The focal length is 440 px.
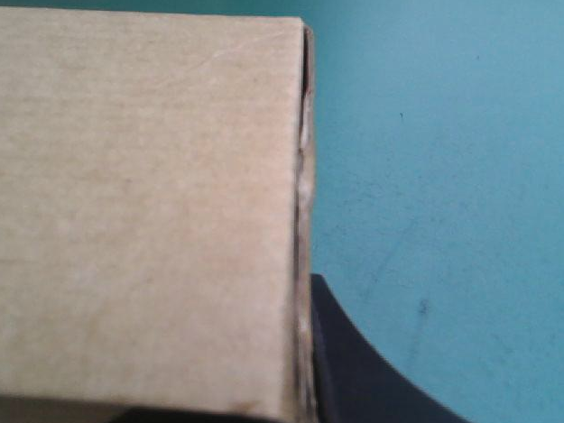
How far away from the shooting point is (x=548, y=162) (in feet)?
0.915

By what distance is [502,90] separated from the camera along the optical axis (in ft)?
1.003

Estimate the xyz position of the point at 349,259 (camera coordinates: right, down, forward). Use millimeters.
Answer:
(39, 27, 257)

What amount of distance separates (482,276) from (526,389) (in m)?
0.058

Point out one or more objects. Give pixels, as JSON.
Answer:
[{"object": "board", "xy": [150, 204]}]

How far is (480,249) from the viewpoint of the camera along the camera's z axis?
0.256 m

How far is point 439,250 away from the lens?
0.843 ft

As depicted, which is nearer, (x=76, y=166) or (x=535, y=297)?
(x=76, y=166)

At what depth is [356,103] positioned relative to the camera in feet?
1.005

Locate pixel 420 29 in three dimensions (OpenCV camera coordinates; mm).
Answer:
(105, -138, 335)

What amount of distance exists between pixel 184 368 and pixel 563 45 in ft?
1.203

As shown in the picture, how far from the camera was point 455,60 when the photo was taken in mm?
319

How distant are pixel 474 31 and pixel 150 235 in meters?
0.336

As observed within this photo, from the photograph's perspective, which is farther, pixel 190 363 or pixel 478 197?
pixel 478 197

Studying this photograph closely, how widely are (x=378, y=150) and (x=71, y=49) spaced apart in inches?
8.59

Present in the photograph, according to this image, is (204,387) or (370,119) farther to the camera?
(370,119)

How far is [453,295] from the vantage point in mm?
246

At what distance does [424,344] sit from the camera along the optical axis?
235mm
